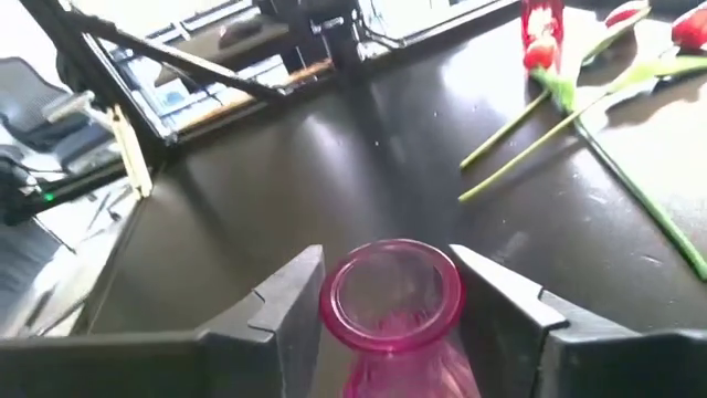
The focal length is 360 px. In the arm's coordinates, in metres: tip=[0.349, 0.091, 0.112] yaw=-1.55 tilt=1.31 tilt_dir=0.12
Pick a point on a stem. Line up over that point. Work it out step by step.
Stem: pixel (541, 98)
Going straight down, the gripper lands at: (394, 259)
Error right in the picture: about 0.148 m
Error up in the picture: about 0.284 m
Picture right, in the arm's axes = (cos(yaw), sin(yaw)) = (cos(-1.55), sin(-1.55)) = (0.021, -1.000)
Picture up, in the arm's axes = (-sin(yaw), cos(yaw)) = (1.000, 0.021)
Move = error right * picture right + error up * picture up = 0.148 * (0.021, -1.000) + 0.284 * (1.000, 0.021) = (0.287, -0.142) m
Target = tip + move = (0.349, 0.091) + (0.287, -0.142) = (0.636, -0.051) m
Length of the move = sqrt(0.287^2 + (-0.142)^2) = 0.320 m
Lined up before moving (within 0.02 m)? 0.320 >= 0.02, so no
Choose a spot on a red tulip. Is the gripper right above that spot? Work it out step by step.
Red tulip: pixel (688, 21)
Going straight down, the gripper lands at: (394, 259)
Error right in the picture: about 0.290 m
Error up in the picture: about 0.301 m
Picture right, in the arm's axes = (cos(yaw), sin(yaw)) = (cos(-1.55), sin(-1.55)) = (0.021, -1.000)
Picture up, in the arm's axes = (-sin(yaw), cos(yaw)) = (1.000, 0.021)
Move = error right * picture right + error up * picture up = 0.290 * (0.021, -1.000) + 0.301 * (1.000, 0.021) = (0.307, -0.284) m
Target = tip + move = (0.349, 0.091) + (0.307, -0.284) = (0.656, -0.193) m
Length of the move = sqrt(0.307^2 + (-0.284)^2) = 0.418 m
Lined up (within 0.02 m)? 0.418 >= 0.02, so no
